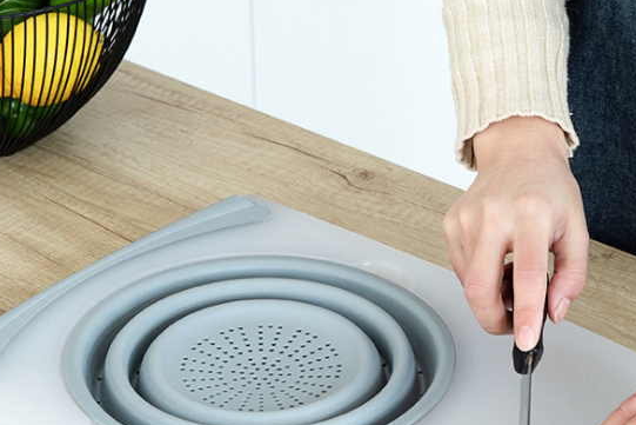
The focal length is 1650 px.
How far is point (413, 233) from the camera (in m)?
1.06
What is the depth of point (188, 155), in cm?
114.5
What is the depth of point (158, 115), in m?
1.20
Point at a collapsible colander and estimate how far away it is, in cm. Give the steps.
Location: (258, 359)
Edges: (64, 366), (452, 356)
Size in pixels = √((452 − 64)² + (366 − 356)²) = 388 px
Real size ≈ 21.9 cm
Depth = focal length × real size ÷ size in pixels = 1650 × 21.9 ÷ 388 = 93.1 cm
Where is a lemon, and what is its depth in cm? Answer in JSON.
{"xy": [46, 59], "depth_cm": 102.7}
